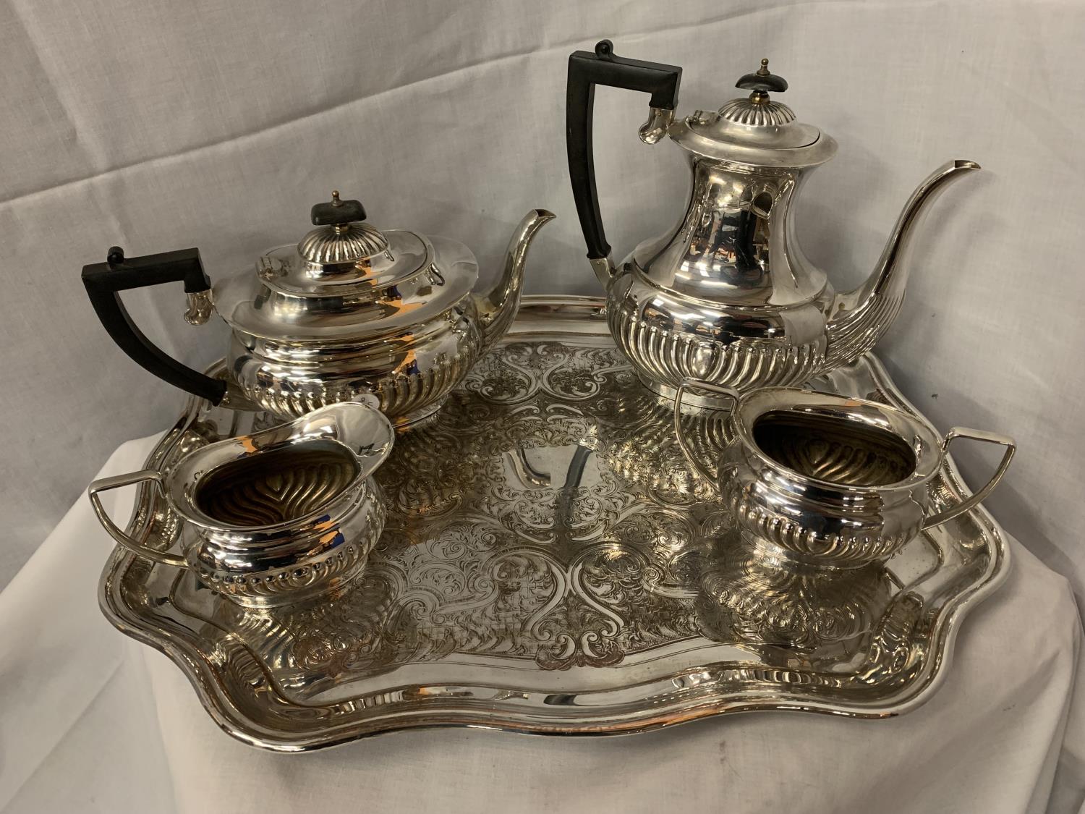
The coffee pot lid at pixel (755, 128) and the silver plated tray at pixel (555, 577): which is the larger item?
silver plated tray
